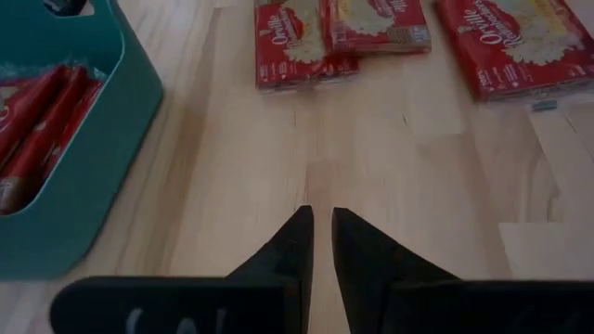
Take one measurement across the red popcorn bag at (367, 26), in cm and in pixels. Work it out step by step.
True span ≈ 10.1 cm
Opposite edges: (326, 26), (427, 26)
Span in the image = 427 - 326 = 101 px
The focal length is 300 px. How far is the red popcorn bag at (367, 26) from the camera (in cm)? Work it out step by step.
Distance = focal length × true span / span in the image = 300 × 10.1 / 101 = 30.0 cm
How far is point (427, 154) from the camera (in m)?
0.245
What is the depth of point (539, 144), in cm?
23.1
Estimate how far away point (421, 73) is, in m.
0.284
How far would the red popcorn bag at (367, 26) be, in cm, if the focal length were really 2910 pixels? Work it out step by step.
Distance = focal length × true span / span in the image = 2910 × 10.1 / 101 = 291.0 cm
